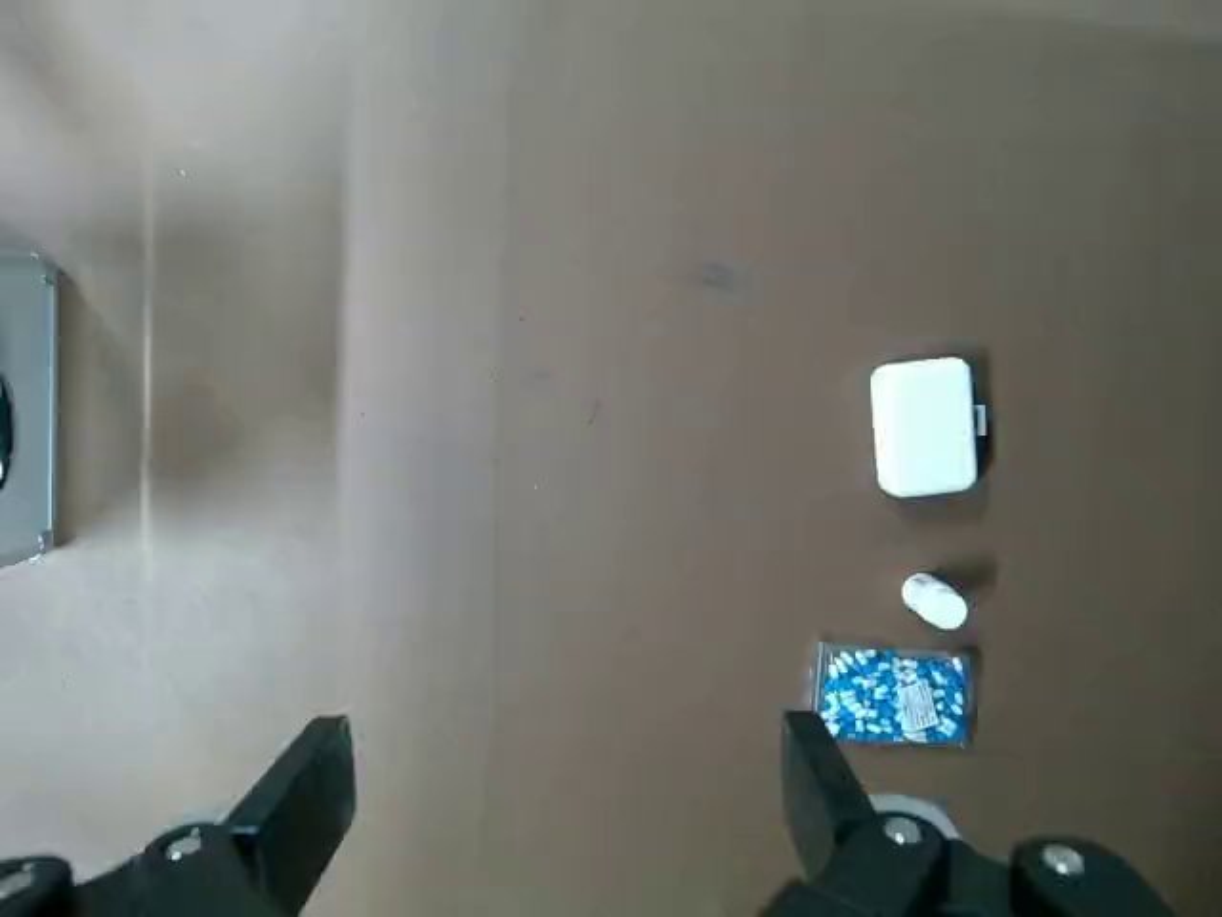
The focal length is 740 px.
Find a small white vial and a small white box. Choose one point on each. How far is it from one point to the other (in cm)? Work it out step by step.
Small white vial: pixel (936, 602), depth ~ 58.8 cm
Small white box: pixel (923, 402), depth ~ 58.1 cm
Offset across the image ~ 16.0 cm
Depth offset = 58.8 - 58.1 = 0.7 cm
Straight-line distance = sqrt(offset across the image**2 + depth offset**2) = sqrt(16.0**2 + 0.7**2) = 16.0 cm
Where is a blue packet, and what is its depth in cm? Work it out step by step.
Position in the image: (875, 696)
Edge pixels: (812, 690), (972, 701)
Span in the image = sqrt((972 - 812)**2 + (701 - 690)**2) = 160 px
Physical span ~ 13.9 cm
Distance from the camera = focal length * physical span / span in the image = 740 * 13.9 / 160 = 64.3 cm
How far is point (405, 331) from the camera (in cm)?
61.1
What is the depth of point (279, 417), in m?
0.618
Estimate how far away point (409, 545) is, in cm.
63.0
